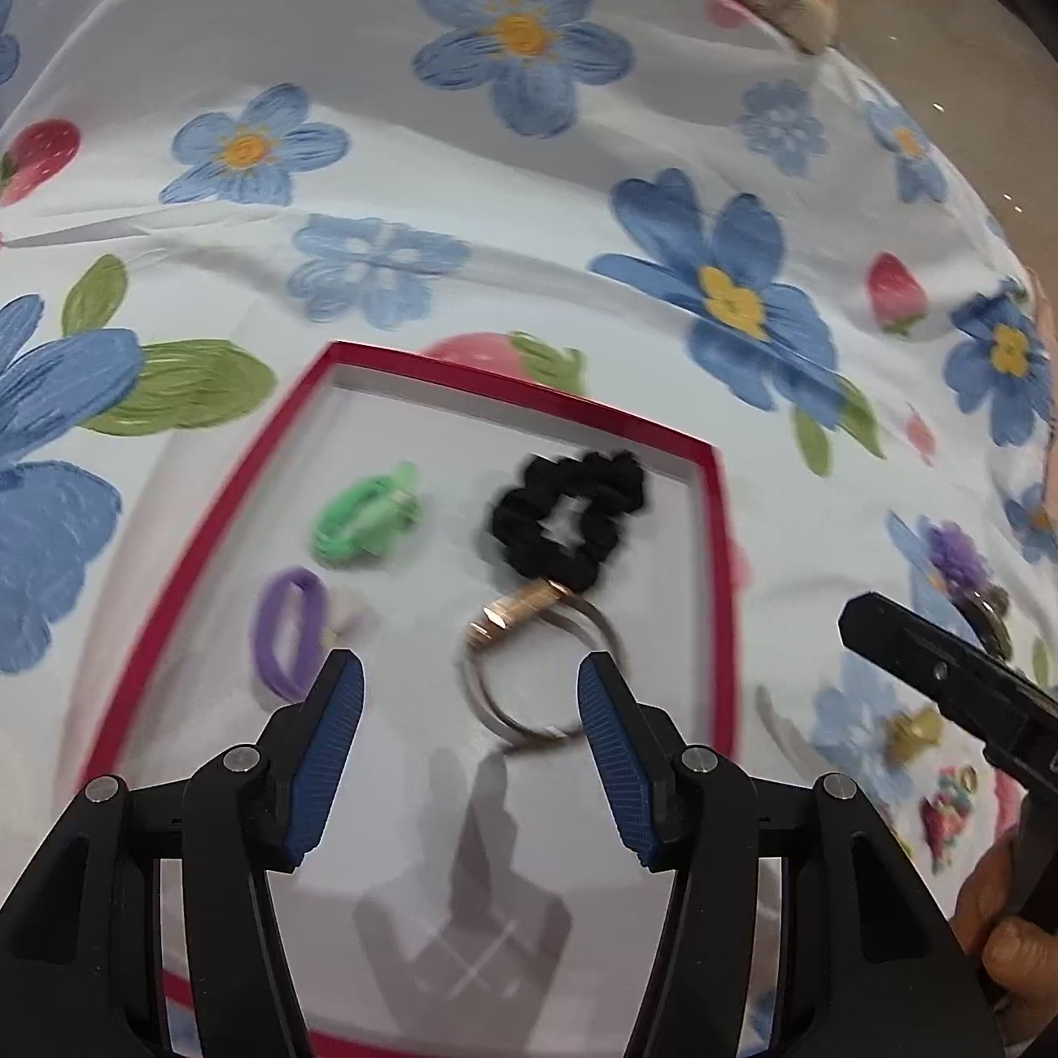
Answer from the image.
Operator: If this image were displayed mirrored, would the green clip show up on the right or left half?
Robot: right
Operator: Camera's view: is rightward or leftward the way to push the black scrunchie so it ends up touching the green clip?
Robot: leftward
